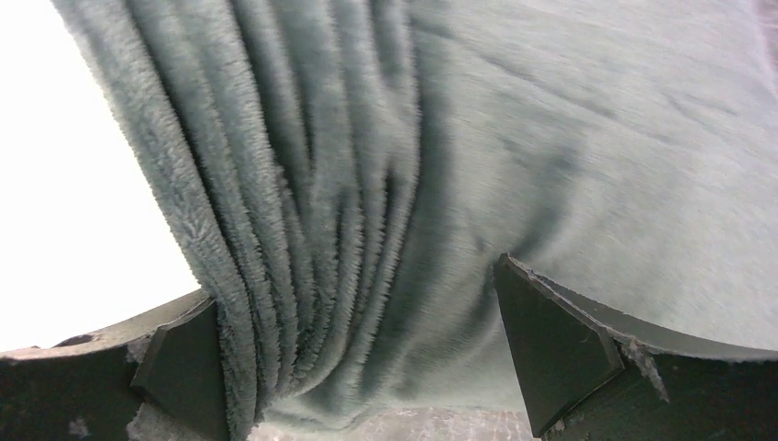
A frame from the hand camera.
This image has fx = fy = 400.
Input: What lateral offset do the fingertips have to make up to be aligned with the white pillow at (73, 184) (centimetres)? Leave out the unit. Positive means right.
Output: -13.6
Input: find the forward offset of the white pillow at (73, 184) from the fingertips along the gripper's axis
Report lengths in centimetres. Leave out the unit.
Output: 4.0
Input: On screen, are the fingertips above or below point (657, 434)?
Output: above
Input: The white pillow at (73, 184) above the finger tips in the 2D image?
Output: yes
